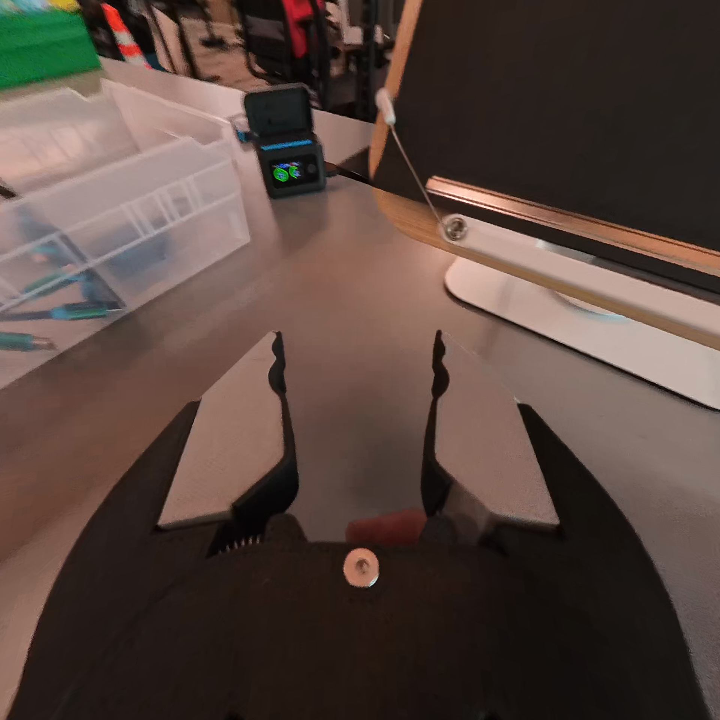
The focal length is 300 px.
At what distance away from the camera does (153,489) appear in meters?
0.065

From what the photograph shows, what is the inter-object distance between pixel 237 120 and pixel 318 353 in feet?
1.591

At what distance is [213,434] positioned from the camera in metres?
0.079

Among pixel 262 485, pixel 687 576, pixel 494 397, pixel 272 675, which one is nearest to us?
pixel 272 675

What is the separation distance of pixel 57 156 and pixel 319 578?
469mm

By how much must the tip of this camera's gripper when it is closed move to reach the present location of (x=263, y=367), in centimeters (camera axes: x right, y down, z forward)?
(-3.3, 1.6, -4.7)

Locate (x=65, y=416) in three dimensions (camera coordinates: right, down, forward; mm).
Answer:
(-201, 39, 207)

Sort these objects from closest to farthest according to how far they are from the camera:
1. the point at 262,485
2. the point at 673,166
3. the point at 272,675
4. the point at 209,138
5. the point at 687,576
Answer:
the point at 272,675 < the point at 262,485 < the point at 673,166 < the point at 687,576 < the point at 209,138

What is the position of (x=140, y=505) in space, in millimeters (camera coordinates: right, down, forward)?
(-45, 30, 62)

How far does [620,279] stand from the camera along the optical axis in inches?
5.31

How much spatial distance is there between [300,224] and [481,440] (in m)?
0.327

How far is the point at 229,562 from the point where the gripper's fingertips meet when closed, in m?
0.115

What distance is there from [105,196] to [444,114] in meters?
0.219

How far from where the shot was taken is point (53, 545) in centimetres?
16.2

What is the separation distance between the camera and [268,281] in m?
0.284

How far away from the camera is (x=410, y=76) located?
16.0cm

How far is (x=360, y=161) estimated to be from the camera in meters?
0.425

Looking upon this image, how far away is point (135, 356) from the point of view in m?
0.235

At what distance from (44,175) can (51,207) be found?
0.208 metres

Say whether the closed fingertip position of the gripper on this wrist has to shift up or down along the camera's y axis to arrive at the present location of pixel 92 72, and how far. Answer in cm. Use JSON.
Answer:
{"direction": "up", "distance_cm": 69.2}

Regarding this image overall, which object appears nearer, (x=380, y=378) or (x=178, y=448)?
(x=178, y=448)

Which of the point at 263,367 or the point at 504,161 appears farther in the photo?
the point at 504,161

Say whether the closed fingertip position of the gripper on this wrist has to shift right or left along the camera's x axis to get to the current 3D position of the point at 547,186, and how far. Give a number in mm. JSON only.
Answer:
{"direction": "right", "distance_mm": 90}

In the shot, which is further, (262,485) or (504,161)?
(504,161)

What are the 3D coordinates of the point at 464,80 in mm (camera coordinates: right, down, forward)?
(52, -139, 149)

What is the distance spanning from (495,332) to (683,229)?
0.402 feet

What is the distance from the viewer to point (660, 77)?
11.8cm
